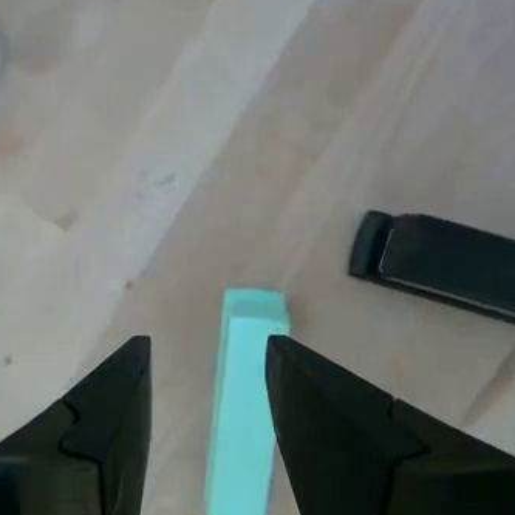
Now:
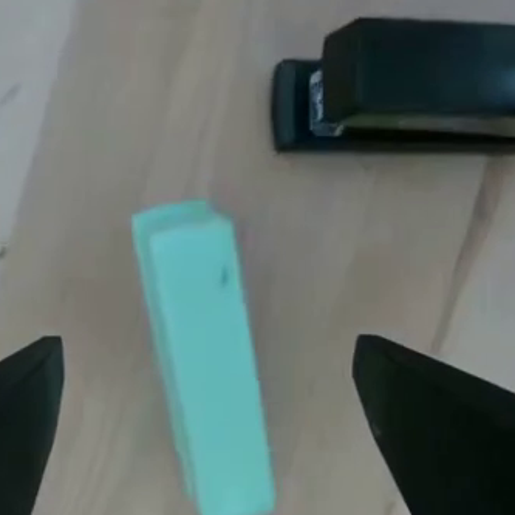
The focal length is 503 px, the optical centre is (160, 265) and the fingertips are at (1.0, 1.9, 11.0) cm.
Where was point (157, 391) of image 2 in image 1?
[207, 417]
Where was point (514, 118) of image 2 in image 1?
[504, 309]
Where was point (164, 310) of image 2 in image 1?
[225, 368]
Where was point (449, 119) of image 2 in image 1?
[462, 297]
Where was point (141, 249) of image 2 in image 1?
[225, 317]
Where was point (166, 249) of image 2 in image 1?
[238, 330]
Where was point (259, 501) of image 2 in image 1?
out of view
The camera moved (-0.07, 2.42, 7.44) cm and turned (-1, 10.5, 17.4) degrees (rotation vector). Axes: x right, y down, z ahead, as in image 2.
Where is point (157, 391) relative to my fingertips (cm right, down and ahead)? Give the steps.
Same point in image 1: (207, 417)
Lens distortion: small
With the camera's turn undone = (207, 417) rotated by (1, -10.5, -17.4) degrees = (157, 399)
Shift in y = 399 - 391 = 8 px, too small to triangulate
Depth ≈ 21.1 cm
Right of the camera = (x - centre x) * depth / focal length = (157 - 160) * 21.1 / 503 = -0.1 cm
Down from the camera = (y - centre y) * depth / focal length = (391 - 265) * 21.1 / 503 = 5.3 cm
Offset = (right, down, depth) - fingertips = (-0.1, 5.3, 21.1) - (1.0, 1.9, 11.0) = (-1.1, 3.4, 10.1) cm
Would the fingertips close on that exact spot? no
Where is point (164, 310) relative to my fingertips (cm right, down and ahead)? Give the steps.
Same point in image 1: (225, 368)
Lens distortion: small
With the camera's turn undone = (225, 368) rotated by (1, -10.5, -17.4) degrees = (160, 348)
Shift in y = 348 - 310 = 38 px
Pixels from centre = 348 - 265 = 83 px
Depth = (focal length * move down - pixels from centre * move ahead) / shift = (503 * 2.42 - 83 * 7.44) / 38 = (1217.26 - 617.52) / 38 = 599.74 / 38 = 15.8 cm
Right of the camera = (x - centre x) * depth / focal length = (164 - 160) * 15.8 / 503 = 0.1 cm
Down from the camera = (y - centre y) * depth / focal length = (310 - 265) * 15.8 / 503 = 1.4 cm
Offset = (right, down, depth) - fingertips = (0.1, 1.4, 15.8) - (1.0, 1.9, 11.0) = (-0.9, -0.5, 4.8) cm
Would the fingertips close on that exact spot? no
